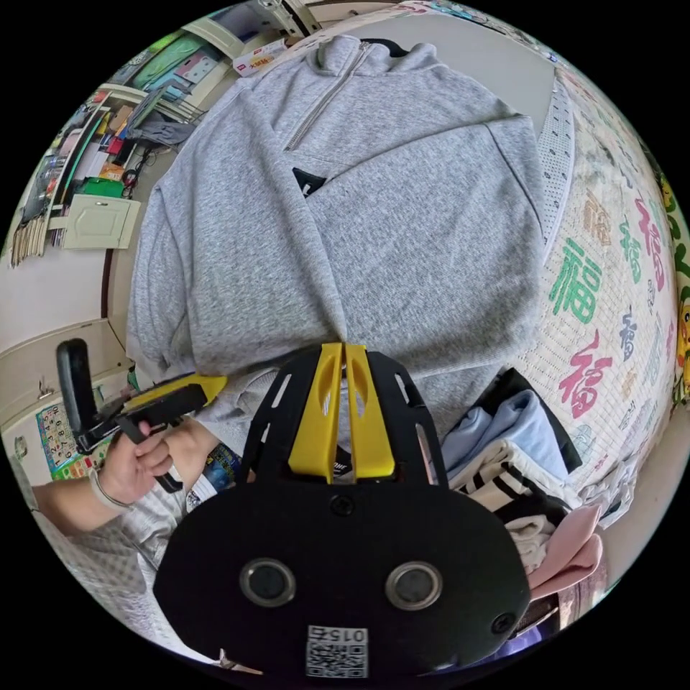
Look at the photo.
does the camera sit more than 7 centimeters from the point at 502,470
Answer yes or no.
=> yes
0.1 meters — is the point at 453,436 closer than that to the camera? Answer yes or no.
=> no
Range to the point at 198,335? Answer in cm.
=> 23.6
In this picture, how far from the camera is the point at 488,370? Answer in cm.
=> 20.5
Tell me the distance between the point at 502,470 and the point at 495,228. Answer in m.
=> 0.263
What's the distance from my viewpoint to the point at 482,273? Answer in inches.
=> 7.1
